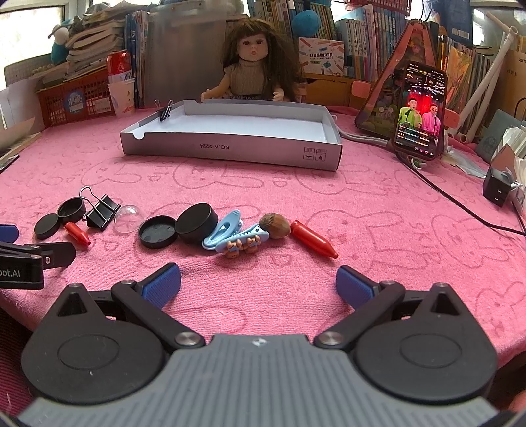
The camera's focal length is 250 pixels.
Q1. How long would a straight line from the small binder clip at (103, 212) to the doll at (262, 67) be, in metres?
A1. 0.448 metres

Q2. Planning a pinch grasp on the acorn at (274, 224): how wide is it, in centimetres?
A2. 2.2 centimetres

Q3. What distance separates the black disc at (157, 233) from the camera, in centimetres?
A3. 18.8 centimetres

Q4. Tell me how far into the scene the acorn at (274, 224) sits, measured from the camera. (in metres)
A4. 0.180 metres

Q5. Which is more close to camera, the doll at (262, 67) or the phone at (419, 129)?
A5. The phone

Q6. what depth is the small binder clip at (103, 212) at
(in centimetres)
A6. 19.4 centimetres

